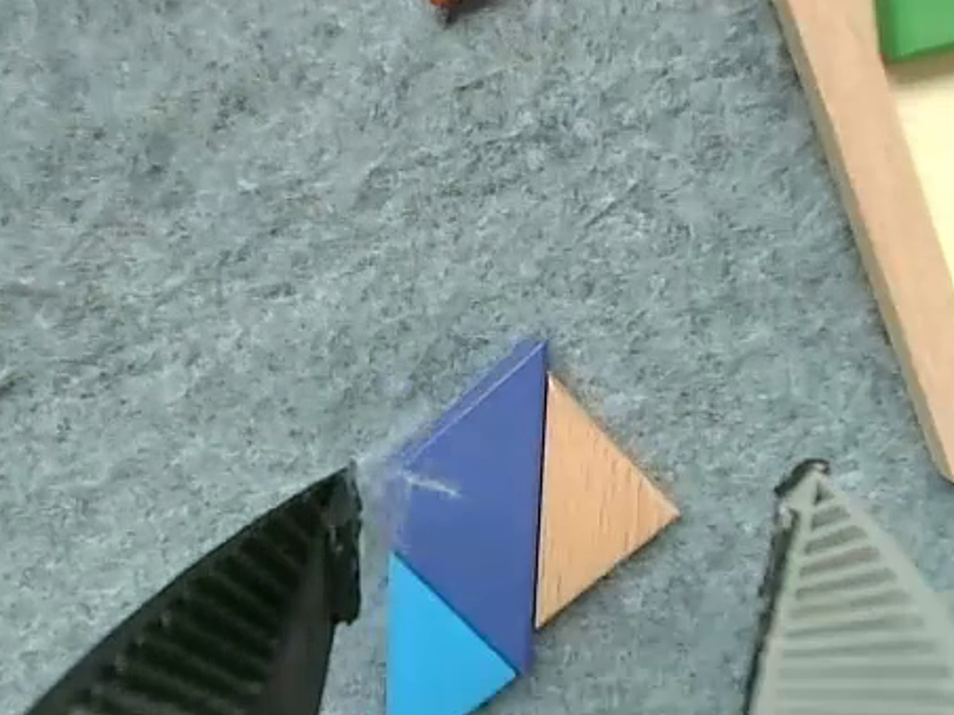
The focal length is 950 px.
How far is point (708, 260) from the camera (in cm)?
16.7
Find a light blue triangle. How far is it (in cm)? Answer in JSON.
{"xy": [435, 663], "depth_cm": 18.0}
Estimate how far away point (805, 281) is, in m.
0.166
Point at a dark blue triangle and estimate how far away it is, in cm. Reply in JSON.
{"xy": [475, 486], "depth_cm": 17.1}
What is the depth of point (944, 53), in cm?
15.3
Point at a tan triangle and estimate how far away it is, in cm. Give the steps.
Location: (596, 507)
Endpoints: (543, 502), (678, 510)
Size in the image = √((678 − 543)² + (510 − 502)²) = 135 px
Physical size ≈ 2.4 cm
Distance from the camera = focal length × physical size / size in the image = 950 × 2.4 / 135 = 16.9 cm
